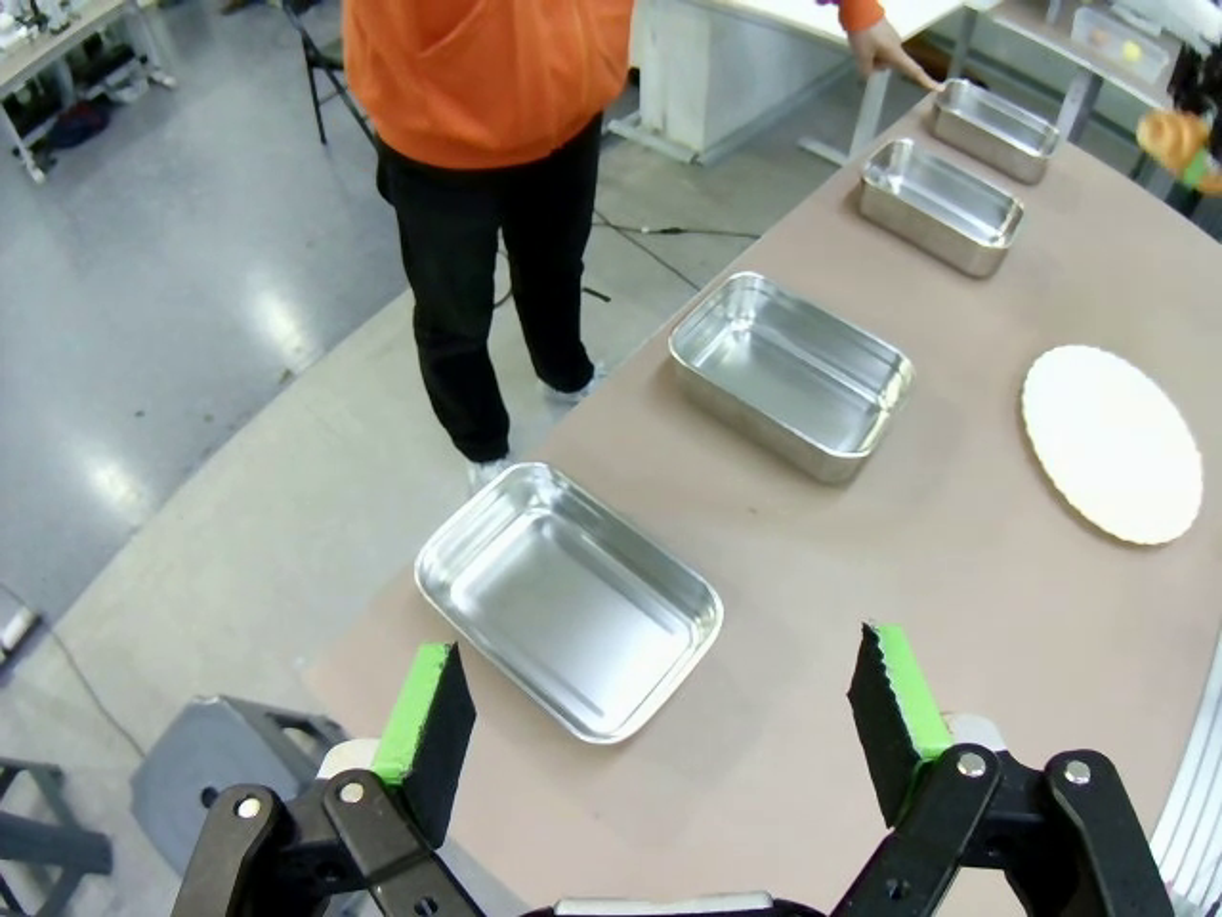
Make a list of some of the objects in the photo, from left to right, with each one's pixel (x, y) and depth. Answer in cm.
1. gray plastic stool: [218, 744], 84.1 cm
2. black folding chair: [329, 56], 200.2 cm
3. rectangular metal tray: [594, 619], 47.5 cm
4. rectangular metal tray: [804, 383], 57.9 cm
5. rectangular metal tray: [936, 205], 72.4 cm
6. rectangular metal tray: [995, 130], 82.4 cm
7. white round plate: [1104, 434], 54.8 cm
8. clear plastic container: [1129, 48], 115.4 cm

